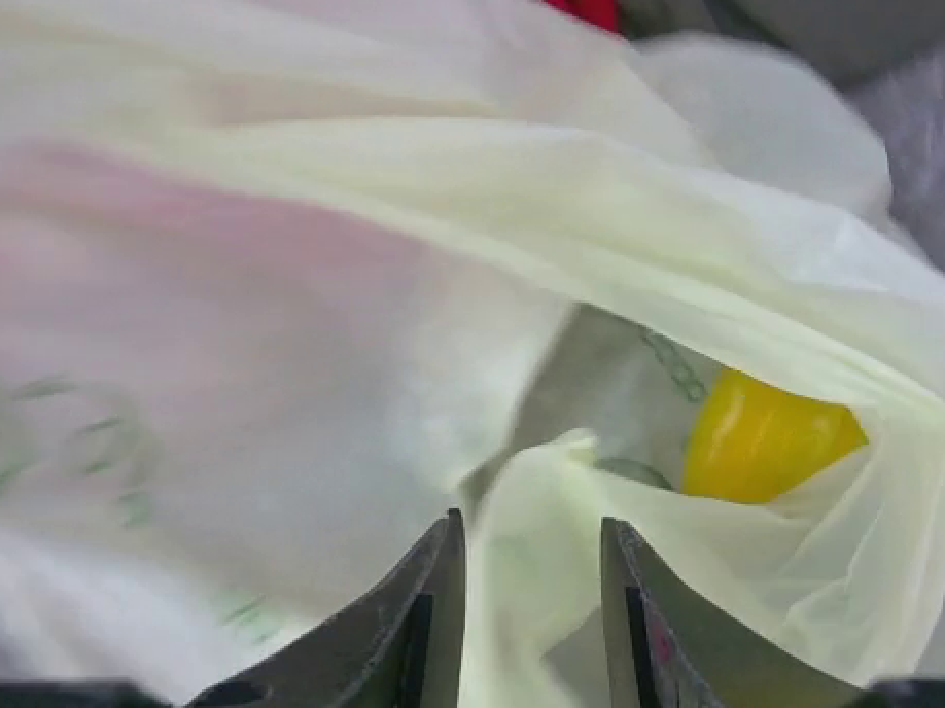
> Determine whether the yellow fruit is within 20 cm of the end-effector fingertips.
yes
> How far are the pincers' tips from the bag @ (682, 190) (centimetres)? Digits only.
8.1
